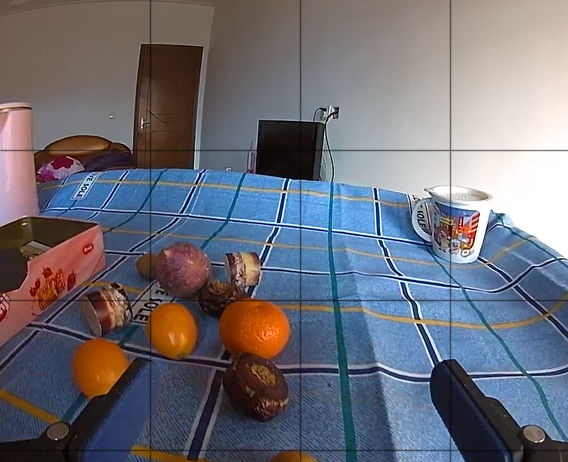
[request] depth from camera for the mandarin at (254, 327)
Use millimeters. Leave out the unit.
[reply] 195
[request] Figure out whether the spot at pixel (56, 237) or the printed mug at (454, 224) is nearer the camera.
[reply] spot at pixel (56, 237)
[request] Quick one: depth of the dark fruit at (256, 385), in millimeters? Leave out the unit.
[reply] 152
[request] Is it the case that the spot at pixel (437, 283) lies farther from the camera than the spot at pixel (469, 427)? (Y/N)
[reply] Y
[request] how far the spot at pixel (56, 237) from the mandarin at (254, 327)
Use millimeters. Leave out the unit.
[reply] 299
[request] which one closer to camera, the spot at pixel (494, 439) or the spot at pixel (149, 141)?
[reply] spot at pixel (494, 439)
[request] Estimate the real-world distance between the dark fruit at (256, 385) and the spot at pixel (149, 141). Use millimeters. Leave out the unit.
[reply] 4543
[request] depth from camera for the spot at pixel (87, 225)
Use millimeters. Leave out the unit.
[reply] 318
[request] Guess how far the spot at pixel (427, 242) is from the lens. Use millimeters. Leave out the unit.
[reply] 489
